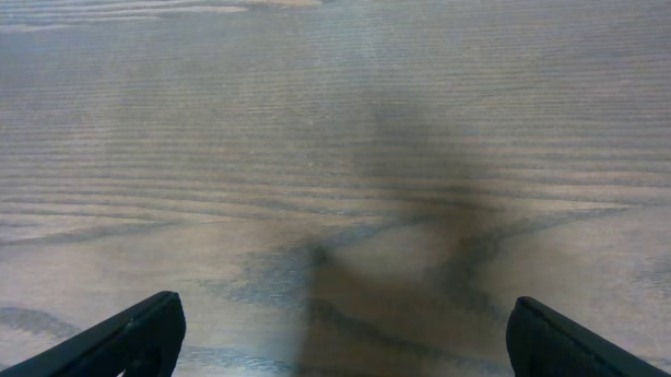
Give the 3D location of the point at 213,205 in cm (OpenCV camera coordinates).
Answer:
(-7.3, 1.0, 21.3)

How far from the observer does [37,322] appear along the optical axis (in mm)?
196

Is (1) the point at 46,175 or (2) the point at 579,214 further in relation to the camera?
(1) the point at 46,175

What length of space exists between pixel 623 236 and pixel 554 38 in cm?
13.9

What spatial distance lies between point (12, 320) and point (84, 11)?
256mm

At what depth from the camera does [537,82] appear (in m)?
0.222

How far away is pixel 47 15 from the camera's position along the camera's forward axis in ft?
1.027

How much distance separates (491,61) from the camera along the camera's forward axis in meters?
0.233

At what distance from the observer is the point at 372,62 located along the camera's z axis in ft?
0.805

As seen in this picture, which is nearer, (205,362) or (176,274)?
(205,362)

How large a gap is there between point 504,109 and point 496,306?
119 millimetres

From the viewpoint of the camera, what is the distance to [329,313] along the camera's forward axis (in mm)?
180

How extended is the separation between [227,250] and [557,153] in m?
0.196

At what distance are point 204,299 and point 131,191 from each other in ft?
0.293

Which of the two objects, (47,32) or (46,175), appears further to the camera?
(47,32)

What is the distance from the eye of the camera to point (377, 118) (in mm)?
225

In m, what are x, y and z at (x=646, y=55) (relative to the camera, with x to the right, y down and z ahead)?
(0.199, -0.085, 0.220)

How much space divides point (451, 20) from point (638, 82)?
12.4cm

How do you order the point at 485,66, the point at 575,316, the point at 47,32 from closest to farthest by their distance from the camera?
1. the point at 575,316
2. the point at 485,66
3. the point at 47,32

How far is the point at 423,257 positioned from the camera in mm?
186

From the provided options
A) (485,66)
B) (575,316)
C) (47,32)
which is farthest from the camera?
(47,32)

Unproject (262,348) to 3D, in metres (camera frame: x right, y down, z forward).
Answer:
(-0.036, 0.079, 0.177)

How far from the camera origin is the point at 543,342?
3.04 inches
